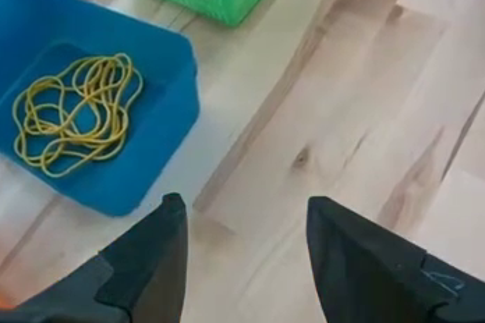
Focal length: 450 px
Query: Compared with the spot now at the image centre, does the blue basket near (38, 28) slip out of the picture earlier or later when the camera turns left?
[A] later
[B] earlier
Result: [A] later
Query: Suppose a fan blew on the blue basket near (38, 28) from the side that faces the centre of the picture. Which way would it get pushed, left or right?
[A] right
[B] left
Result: [B] left
